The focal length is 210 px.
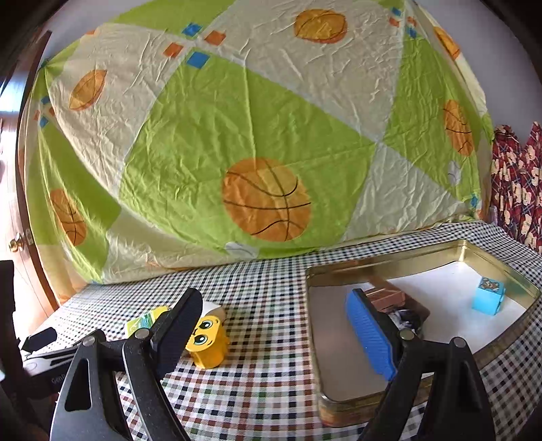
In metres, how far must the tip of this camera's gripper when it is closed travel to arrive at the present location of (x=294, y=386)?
0.110

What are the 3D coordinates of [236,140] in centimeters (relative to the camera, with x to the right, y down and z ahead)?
(-6.3, -16.0, 33.0)

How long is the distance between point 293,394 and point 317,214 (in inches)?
11.74

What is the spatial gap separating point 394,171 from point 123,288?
2.144 ft

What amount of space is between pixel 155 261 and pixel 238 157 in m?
0.285

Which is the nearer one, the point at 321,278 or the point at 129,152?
the point at 321,278

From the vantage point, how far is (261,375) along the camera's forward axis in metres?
0.173

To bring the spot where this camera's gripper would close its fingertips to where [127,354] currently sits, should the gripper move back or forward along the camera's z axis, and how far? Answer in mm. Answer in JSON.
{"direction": "back", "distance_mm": 75}

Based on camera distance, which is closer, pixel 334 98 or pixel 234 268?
pixel 334 98

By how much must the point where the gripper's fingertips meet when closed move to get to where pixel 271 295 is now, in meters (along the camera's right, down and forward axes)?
(-0.004, 0.059, 0.184)

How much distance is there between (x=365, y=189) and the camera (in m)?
0.370

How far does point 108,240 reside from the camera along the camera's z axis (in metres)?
0.372

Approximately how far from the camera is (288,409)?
13.0 centimetres

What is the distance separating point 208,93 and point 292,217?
0.918ft

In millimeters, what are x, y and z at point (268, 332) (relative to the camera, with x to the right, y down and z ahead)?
(-6, 121, 234)

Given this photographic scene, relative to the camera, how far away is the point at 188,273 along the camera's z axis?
420 mm

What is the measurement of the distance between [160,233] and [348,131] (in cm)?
42.5

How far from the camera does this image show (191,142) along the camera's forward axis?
32.4 centimetres

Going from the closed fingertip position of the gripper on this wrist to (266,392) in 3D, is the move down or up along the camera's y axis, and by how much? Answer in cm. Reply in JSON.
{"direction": "down", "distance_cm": 11.0}

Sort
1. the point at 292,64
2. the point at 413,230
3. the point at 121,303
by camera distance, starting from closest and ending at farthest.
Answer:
the point at 292,64 < the point at 121,303 < the point at 413,230

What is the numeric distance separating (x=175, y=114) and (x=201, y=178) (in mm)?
136

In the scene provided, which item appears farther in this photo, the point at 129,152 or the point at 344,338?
the point at 129,152

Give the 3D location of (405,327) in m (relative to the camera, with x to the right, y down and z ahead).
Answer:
(0.122, 0.086, 0.149)

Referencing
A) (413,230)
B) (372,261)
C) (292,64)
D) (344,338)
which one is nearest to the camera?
(344,338)

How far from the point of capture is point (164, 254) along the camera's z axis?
1.333 feet

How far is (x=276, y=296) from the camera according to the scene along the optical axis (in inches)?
12.08

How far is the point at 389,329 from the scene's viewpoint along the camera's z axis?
7.3 cm
